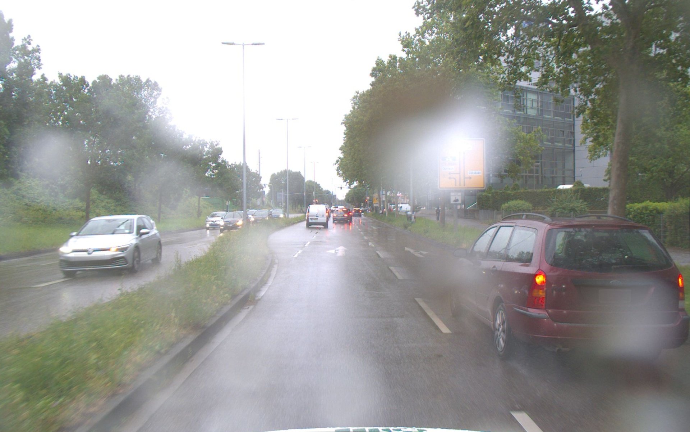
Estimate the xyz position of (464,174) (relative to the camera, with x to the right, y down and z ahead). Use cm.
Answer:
(631, -199, 3202)

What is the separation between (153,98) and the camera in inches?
2530

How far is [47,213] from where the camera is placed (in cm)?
4152

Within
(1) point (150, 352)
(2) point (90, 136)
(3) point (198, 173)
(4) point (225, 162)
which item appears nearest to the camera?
(1) point (150, 352)

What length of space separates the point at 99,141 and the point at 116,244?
31.1 meters

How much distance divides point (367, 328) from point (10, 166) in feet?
77.5

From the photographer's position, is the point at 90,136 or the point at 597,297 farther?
the point at 90,136

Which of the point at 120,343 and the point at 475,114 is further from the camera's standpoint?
the point at 475,114

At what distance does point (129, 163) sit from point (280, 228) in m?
11.2

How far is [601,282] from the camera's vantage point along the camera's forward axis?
195 inches

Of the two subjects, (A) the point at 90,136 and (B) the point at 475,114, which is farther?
(B) the point at 475,114

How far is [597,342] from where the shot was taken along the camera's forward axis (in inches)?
192

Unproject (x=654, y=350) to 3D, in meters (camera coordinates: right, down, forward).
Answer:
(2.54, 1.10, 4.85)

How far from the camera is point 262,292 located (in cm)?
1118

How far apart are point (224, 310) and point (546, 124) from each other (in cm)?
2649

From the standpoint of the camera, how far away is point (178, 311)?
6.87 m

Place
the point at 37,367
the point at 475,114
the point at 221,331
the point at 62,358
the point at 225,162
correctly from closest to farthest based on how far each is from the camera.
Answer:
the point at 37,367 → the point at 62,358 → the point at 221,331 → the point at 475,114 → the point at 225,162

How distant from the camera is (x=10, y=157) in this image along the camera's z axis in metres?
25.0

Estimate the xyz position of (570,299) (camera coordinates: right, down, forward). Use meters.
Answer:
(1.90, 0.71, 5.02)

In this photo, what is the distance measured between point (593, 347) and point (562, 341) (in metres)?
0.25

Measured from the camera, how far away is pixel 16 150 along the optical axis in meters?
25.5

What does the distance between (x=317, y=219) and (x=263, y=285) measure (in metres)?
34.5

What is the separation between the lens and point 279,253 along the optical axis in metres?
20.2
